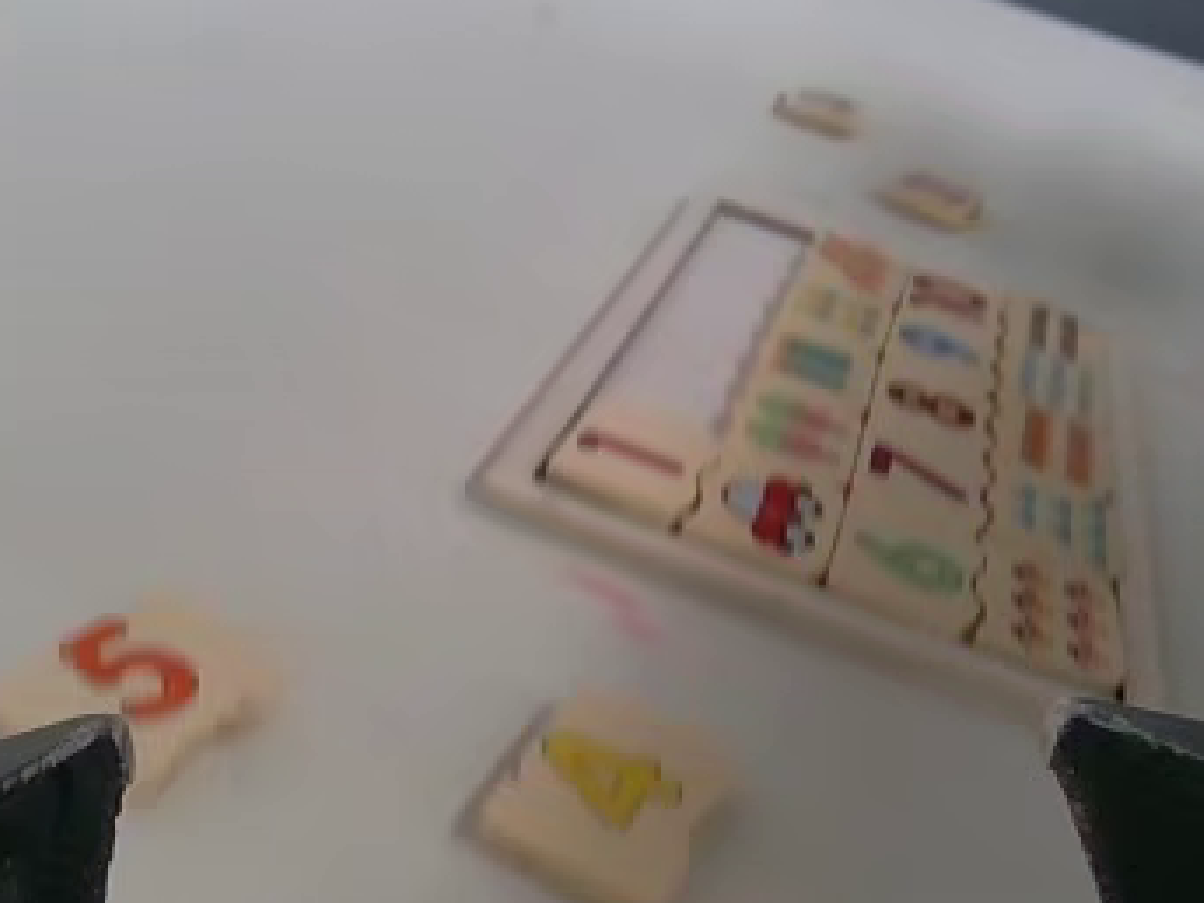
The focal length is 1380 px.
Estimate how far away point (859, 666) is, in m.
0.236
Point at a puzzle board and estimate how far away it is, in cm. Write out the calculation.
Location: (866, 446)
Opposite edges: (580, 346), (1145, 543)
Apparent size = sqrt((1145 - 580)^2 + (543 - 346)^2) = 598 px
Actual size ≈ 12.9 cm
Distance from the camera = focal length * actual size / apparent size = 1380 * 12.9 / 598 = 29.8 cm
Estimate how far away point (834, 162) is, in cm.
46.0
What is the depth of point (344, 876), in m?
0.176
